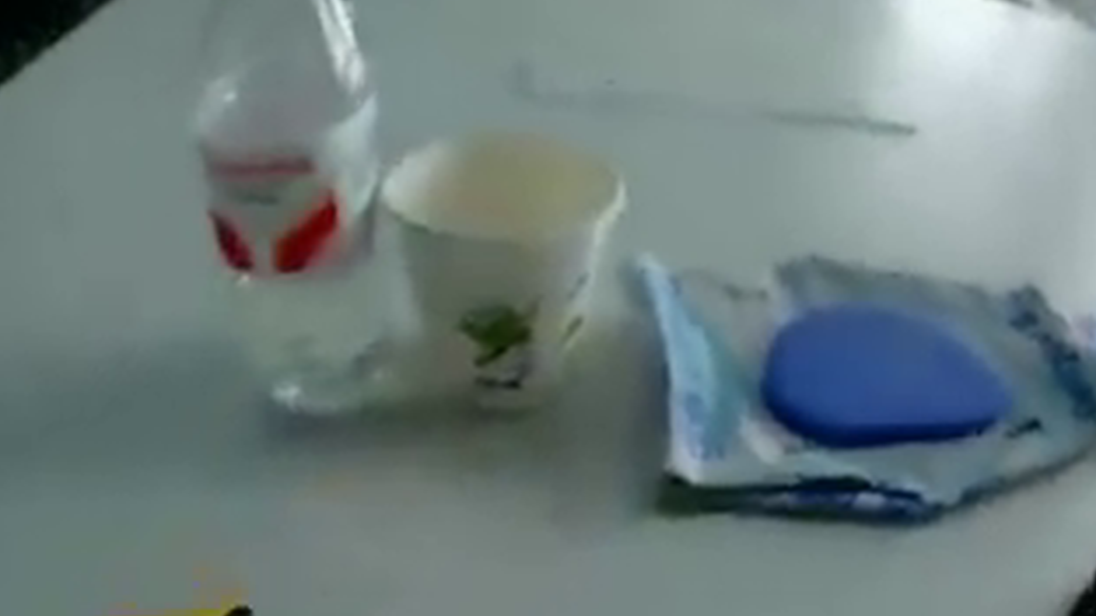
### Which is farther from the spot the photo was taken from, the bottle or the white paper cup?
white paper cup

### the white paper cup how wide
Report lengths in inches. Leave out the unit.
2.5

